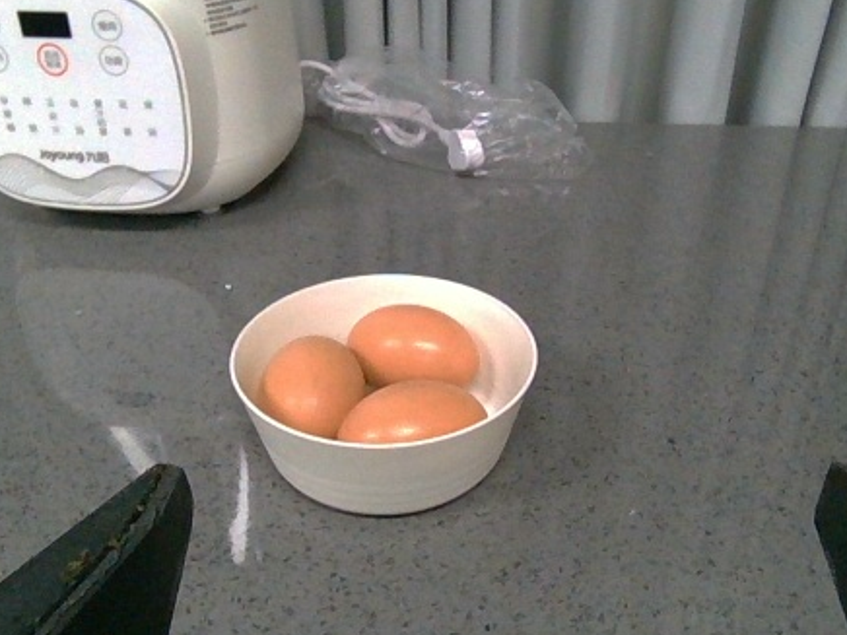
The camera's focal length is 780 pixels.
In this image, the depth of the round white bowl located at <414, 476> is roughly 27.1 cm.
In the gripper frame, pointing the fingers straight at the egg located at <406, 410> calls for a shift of 1.6 cm left and 9.9 cm down.
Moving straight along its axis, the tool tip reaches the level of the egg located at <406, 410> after 14.6 cm.
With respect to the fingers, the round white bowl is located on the left.
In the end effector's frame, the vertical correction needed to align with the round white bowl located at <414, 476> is 11.6 cm down.
